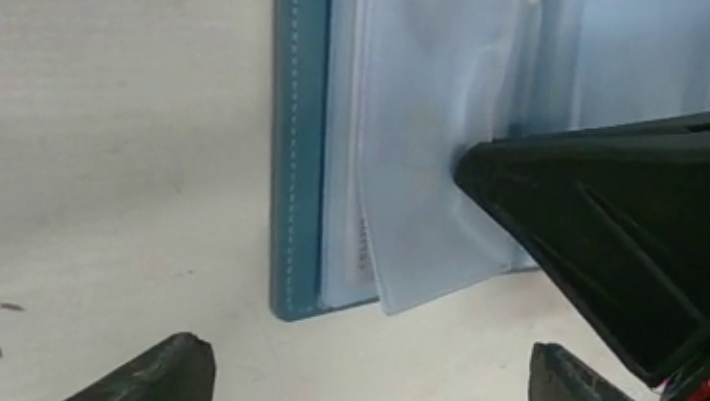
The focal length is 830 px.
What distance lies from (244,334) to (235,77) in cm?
7.1

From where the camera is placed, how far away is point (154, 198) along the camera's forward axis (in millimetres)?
206

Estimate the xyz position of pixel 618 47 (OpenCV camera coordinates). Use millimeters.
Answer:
(82, -47, 257)

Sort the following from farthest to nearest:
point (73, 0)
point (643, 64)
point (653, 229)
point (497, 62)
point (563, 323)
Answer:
point (563, 323)
point (643, 64)
point (497, 62)
point (653, 229)
point (73, 0)

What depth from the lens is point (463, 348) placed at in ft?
0.909

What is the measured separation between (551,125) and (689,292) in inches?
2.87

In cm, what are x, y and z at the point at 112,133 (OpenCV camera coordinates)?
(-5.6, -1.5, 19.6)

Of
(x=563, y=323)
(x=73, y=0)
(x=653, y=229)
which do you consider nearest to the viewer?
(x=73, y=0)

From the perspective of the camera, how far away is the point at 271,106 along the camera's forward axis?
8.45 inches

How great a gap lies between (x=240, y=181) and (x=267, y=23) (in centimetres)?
4.0

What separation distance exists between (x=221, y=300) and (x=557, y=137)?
0.100 metres

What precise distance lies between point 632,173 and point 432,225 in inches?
2.42

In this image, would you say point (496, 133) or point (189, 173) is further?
point (496, 133)

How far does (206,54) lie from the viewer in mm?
202

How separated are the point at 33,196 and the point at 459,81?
0.114 meters

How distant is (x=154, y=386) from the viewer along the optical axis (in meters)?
0.115

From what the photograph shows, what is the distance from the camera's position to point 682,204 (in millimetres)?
199

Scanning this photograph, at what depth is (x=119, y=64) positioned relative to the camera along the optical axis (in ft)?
0.630

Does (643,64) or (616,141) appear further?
(643,64)

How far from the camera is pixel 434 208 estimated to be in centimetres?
24.1

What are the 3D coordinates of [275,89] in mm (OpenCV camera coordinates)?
(-20, -28, 214)

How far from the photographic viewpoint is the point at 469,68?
0.232m

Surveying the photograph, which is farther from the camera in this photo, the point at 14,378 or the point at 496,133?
the point at 496,133
